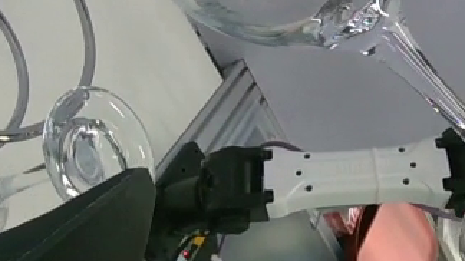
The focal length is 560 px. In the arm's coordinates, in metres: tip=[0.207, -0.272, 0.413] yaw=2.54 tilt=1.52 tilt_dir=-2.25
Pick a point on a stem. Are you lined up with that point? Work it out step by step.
Stem: pixel (396, 50)
Spot straight below the gripper: left of the image
Gap right in the image ≈ 0.017 m
Gap up in the image ≈ 0.049 m
Image right, in the arm's axes = (cos(yaw), sin(yaw)) = (cos(2.54), sin(2.54)) = (-0.824, 0.566)
Image up, in the arm's axes = (-sin(yaw), cos(yaw)) = (-0.566, -0.824)
Move = gap right × image right + gap up × image up = 0.017 × (-0.824, 0.566) + 0.049 × (-0.566, -0.824) = (-0.042, -0.031) m
Target = tip + move = (0.207, -0.272) + (-0.042, -0.031) = (0.165, -0.303) m
Distance to move = √((-0.042)² + (-0.031)²) = 0.052 m
Lined up (within 0.02 m)? 0.052 ≥ 0.02, so no
